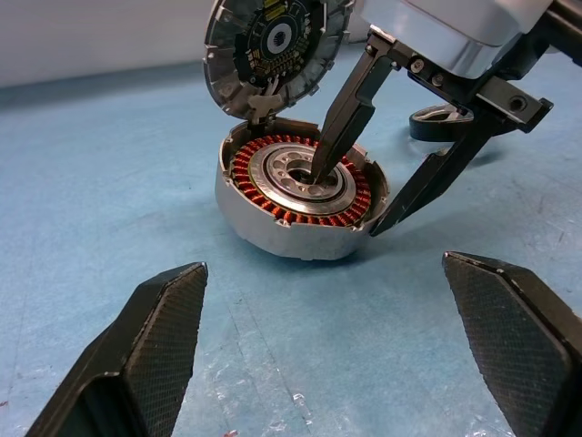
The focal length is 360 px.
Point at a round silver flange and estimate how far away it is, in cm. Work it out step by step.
Pixel: (279, 168)
Endpoints: (253, 157), (352, 202)
Size in pixels = √((352 − 253)² + (202 − 157)²) = 109 px
Actual size ≈ 5.9 cm
Depth = focal length × actual size ÷ size in pixels = 360 × 5.9 ÷ 109 = 19.5 cm
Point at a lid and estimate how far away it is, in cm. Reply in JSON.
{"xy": [271, 49], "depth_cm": 18.1}
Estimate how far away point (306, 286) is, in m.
0.176
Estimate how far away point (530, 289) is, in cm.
7.2
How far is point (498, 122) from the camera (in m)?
0.156
